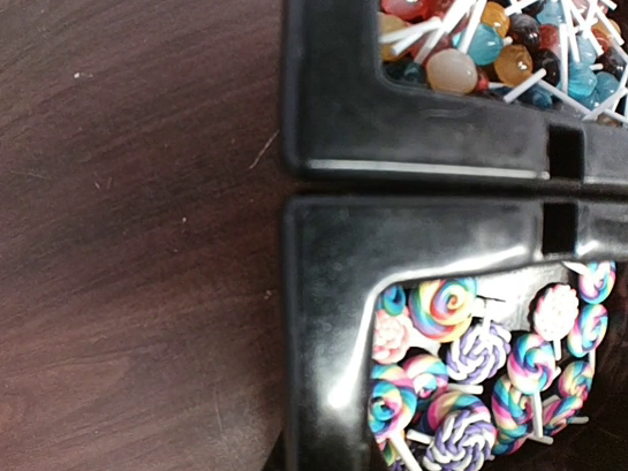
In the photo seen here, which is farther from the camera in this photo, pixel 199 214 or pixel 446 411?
pixel 199 214

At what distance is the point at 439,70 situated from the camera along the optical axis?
0.10 metres

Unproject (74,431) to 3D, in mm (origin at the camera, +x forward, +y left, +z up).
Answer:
(161, 127, -103)

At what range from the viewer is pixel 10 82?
0.15 m

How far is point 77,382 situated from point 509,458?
0.679 feet

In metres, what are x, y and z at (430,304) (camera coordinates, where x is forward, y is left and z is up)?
(0.121, -0.038, -0.022)

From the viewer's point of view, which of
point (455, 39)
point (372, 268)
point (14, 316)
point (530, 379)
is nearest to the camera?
point (372, 268)

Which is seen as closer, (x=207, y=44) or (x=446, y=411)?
(x=446, y=411)

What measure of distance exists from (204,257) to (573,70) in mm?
173

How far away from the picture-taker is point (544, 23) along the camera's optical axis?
0.12 metres

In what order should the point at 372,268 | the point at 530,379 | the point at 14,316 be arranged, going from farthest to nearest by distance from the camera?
the point at 14,316 → the point at 530,379 → the point at 372,268

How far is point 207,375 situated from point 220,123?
117mm

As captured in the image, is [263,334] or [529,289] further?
[263,334]

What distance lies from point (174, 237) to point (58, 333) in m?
0.08

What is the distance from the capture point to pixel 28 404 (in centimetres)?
15.6

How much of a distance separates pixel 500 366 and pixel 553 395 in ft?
0.14

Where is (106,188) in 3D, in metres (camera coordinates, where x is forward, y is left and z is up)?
(0.159, 0.095, 0.021)

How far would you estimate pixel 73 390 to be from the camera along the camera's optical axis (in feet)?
0.53

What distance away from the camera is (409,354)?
125 millimetres

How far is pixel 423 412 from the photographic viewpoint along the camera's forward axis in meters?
0.12

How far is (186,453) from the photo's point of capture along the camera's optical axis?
17.1 centimetres

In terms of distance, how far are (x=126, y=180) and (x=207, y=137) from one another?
0.139 feet

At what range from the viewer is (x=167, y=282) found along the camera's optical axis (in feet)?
0.54
